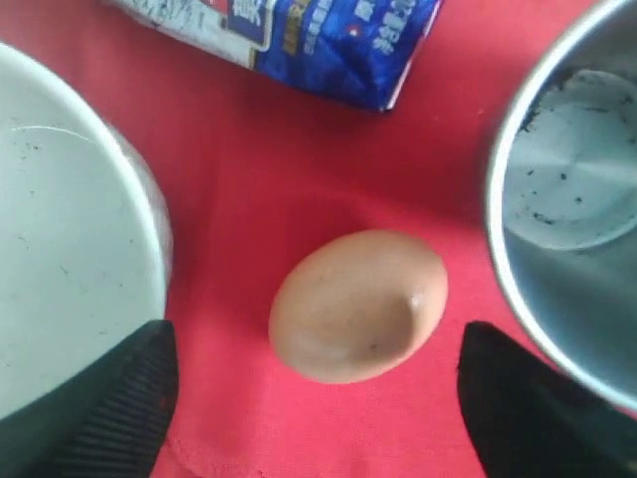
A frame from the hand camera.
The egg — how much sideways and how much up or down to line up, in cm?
right 1.1, then up 0.3
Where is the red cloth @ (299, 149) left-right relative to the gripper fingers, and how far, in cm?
left 0.7
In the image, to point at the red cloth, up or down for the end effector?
up
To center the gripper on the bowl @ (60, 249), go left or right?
left
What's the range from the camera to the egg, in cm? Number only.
13.8
